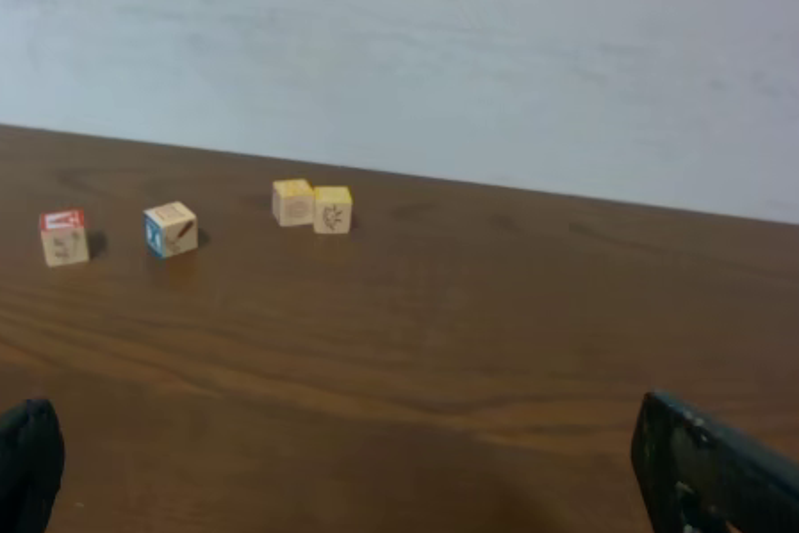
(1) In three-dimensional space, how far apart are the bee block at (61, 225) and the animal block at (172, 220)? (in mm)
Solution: 77 mm
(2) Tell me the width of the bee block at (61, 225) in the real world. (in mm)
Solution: 31 mm
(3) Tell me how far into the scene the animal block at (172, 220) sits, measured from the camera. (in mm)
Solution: 431 mm
